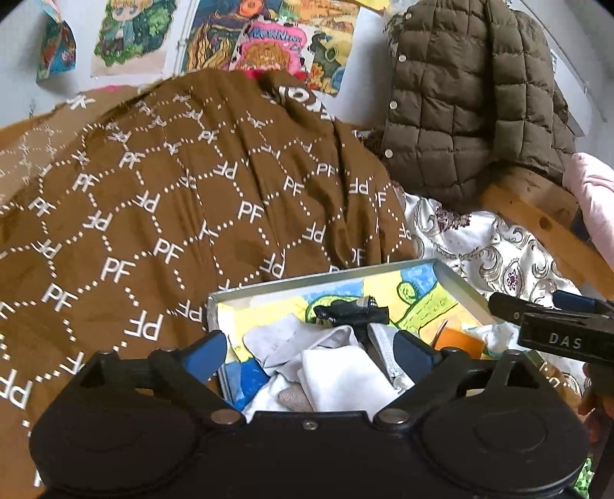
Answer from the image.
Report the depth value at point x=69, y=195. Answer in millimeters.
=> 259 millimeters
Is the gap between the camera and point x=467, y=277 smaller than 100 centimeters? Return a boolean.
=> true
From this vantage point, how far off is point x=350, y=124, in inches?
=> 34 inches
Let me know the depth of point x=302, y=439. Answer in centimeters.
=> 5 centimeters
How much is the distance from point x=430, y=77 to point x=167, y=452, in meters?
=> 0.78 meters
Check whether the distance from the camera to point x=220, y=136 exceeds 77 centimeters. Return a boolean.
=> false
